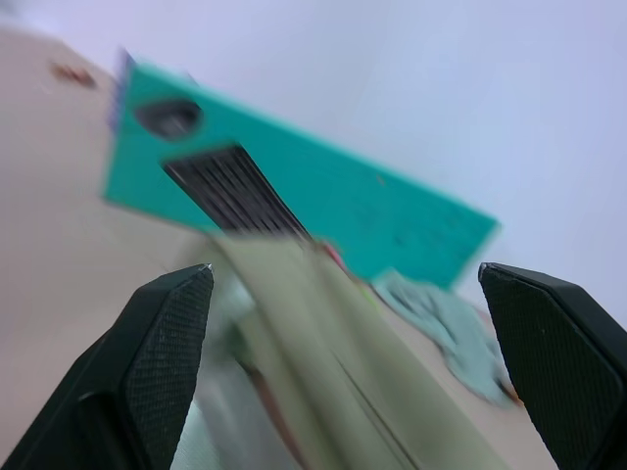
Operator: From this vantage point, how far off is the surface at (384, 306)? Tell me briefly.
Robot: The surface at (384, 306) lies at roughly 0.52m from the camera.
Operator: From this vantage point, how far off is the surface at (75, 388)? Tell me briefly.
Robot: The surface at (75, 388) lies at roughly 0.06m from the camera.
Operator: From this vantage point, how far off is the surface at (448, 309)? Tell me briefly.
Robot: The surface at (448, 309) lies at roughly 0.52m from the camera.
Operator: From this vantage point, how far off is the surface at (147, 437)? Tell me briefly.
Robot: The surface at (147, 437) lies at roughly 0.06m from the camera.
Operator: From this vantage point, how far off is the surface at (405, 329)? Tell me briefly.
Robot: The surface at (405, 329) lies at roughly 0.50m from the camera.
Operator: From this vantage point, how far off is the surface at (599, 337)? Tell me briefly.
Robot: The surface at (599, 337) lies at roughly 0.06m from the camera.
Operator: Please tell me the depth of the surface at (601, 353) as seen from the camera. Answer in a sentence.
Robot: The picture puts the surface at (601, 353) at a depth of 0.06m.
